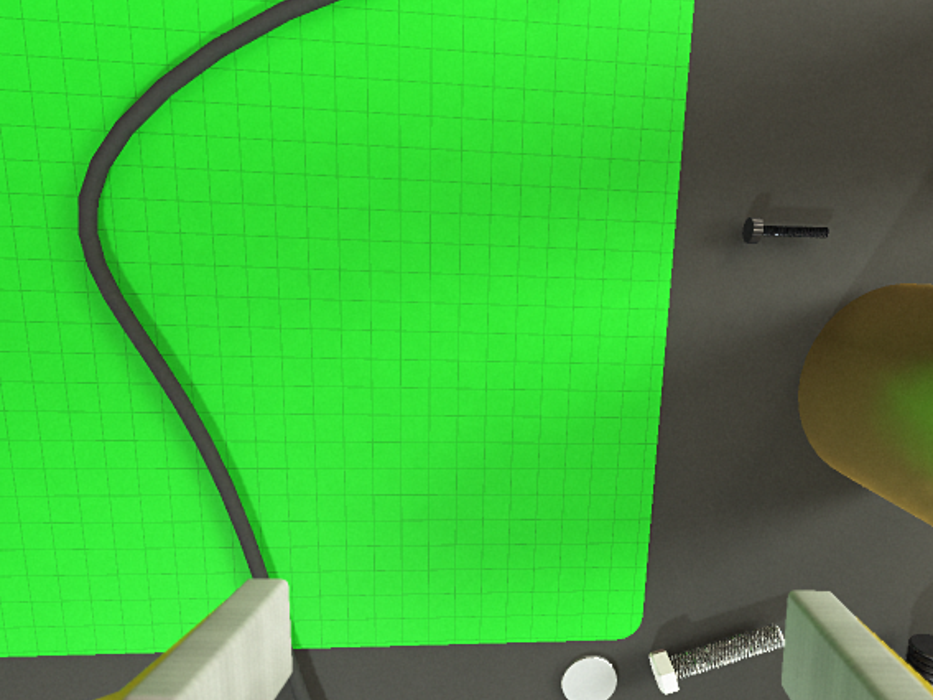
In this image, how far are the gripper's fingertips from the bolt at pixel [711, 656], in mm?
173

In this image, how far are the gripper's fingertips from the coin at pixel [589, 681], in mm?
170

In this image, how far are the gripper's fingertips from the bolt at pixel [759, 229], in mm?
172

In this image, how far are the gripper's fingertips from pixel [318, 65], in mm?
192

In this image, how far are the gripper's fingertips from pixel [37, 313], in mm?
209

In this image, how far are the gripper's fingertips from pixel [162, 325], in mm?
179

